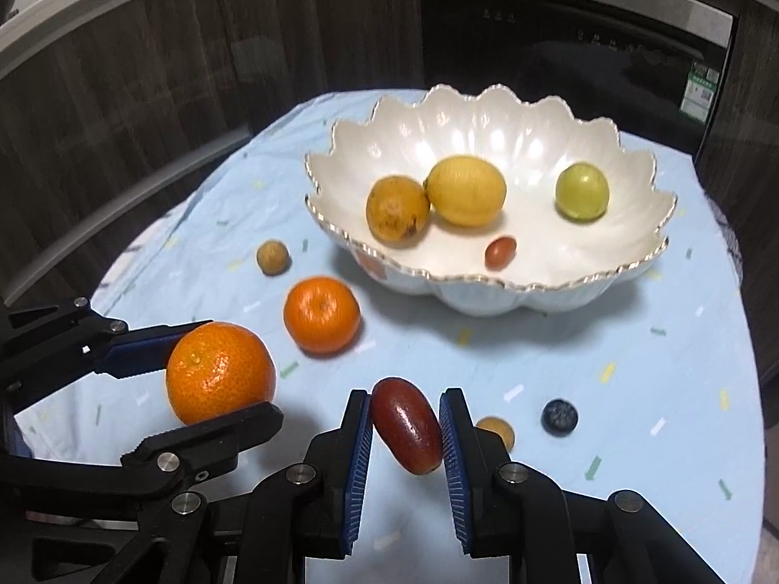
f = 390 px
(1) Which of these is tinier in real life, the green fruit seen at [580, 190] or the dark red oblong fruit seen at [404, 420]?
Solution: The dark red oblong fruit
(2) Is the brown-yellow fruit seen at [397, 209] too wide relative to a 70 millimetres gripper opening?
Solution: No
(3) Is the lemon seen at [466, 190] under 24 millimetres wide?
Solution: No
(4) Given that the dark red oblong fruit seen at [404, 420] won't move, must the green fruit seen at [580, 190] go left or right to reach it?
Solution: Left
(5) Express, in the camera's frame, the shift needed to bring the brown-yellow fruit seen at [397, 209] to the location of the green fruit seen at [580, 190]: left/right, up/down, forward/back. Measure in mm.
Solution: Right 147 millimetres; up 24 millimetres; forward 10 millimetres
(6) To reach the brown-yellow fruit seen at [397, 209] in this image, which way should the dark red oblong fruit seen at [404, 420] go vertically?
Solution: Up
